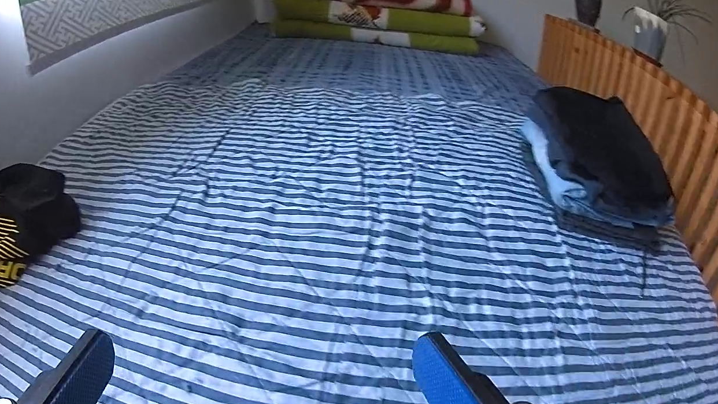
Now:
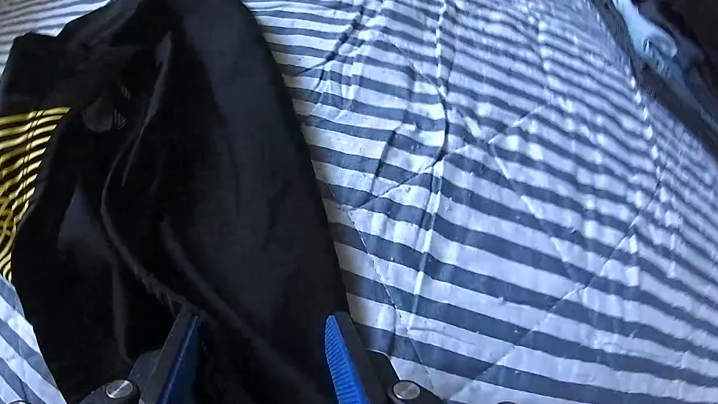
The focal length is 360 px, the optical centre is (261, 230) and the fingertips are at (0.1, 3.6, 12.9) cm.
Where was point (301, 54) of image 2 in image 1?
[339, 273]
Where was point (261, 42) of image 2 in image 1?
[315, 266]
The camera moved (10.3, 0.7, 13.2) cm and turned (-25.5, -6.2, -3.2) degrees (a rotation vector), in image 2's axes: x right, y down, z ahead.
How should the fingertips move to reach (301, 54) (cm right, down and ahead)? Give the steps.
Match in image 1: (339, 273)
Lens distortion: large, but it has little effect on this depth
Corrected for the turn = (339, 273) rotated by (25.5, 6.2, 3.2) degrees = (388, 113)
Disparity in x = 388 - 301 = 87 px
Pixels from centre = 388 - 261 = 127 px
Depth = (focal length · move right - pixels from centre · move ahead) / disparity = (360 · 10.3 - 127 · 13.2) / 87 = (3708 - 1676.4) / 87 = 2031.6 / 87 = 23.4 cm
Right of the camera ≈ 2.8 cm
Down from the camera ≈ -12.6 cm
From the fingertips = (right, down, depth) - fingertips = (2.8, -12.6, 23.4) - (0.1, 3.6, 12.9) = (2.7, -16.2, 10.5) cm
Between the fingers? no
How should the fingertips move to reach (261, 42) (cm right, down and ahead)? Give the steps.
Match in image 1: (315, 266)
Lens distortion: large, but it has little effect on this depth
Corrected for the turn = (315, 266) rotated by (25.5, 6.2, 3.2) degrees = (363, 104)
Disparity in x = 363 - 261 = 102 px
Pixels from centre = 363 - 261 = 102 px
Depth = (focal length · move right - pixels from centre · move ahead) / disparity = (360 · 10.3 - 102 · 13.2) / 102 = (3708 - 1346.4) / 102 = 2361.6 / 102 = 23.2 cm
Right of the camera ≈ -0.1 cm
Down from the camera ≈ -13.5 cm
From the fingertips = (right, down, depth) - fingertips = (-0.1, -13.5, 23.2) - (0.1, 3.6, 12.9) = (-0.2, -17.1, 10.3) cm
Between the fingers? no
